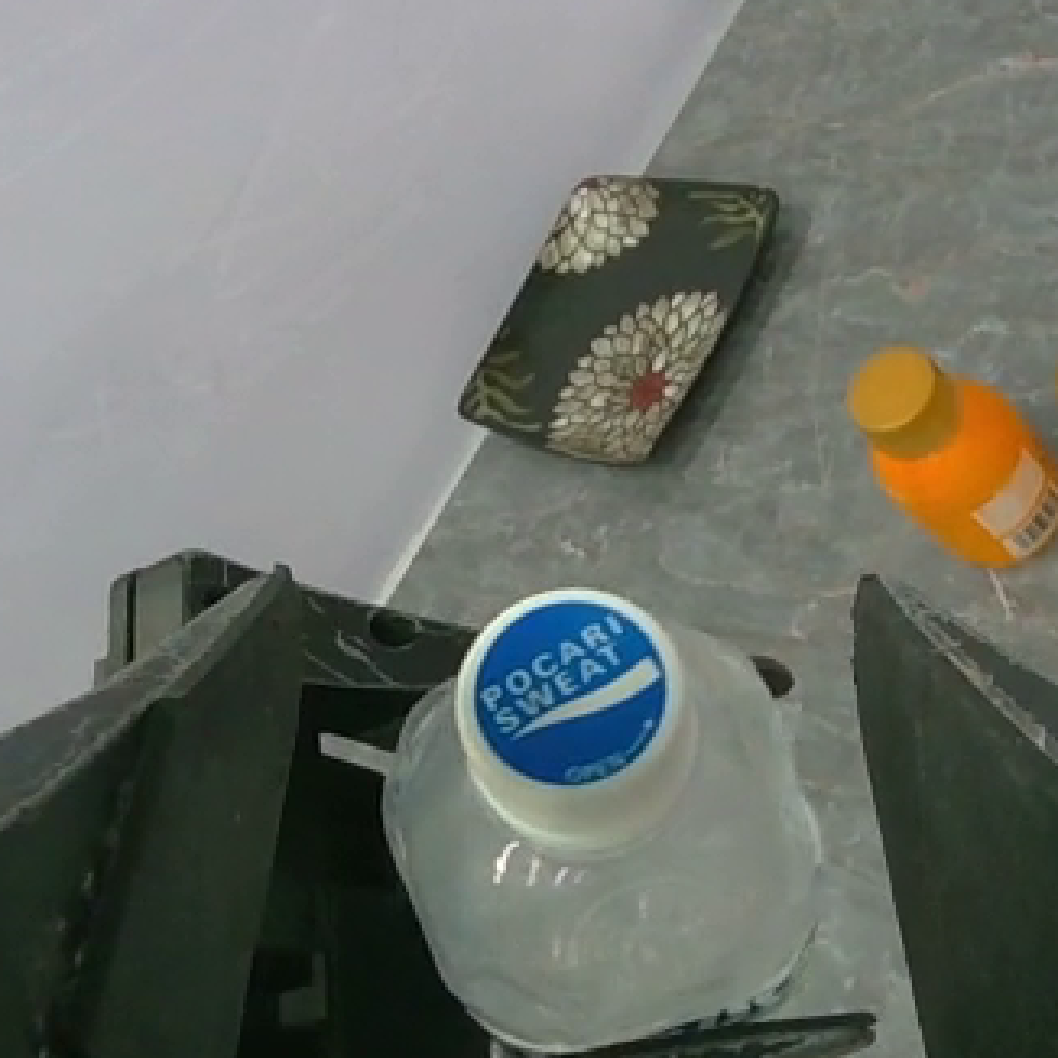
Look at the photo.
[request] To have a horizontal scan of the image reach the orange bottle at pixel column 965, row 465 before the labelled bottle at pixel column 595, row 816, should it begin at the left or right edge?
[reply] right
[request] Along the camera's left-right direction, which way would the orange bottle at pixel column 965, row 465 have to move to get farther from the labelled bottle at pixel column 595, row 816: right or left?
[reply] right
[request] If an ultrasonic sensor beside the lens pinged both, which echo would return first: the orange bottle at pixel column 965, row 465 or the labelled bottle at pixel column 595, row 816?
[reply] the labelled bottle
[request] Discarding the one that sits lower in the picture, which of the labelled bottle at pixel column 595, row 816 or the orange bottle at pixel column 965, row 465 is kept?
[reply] the orange bottle
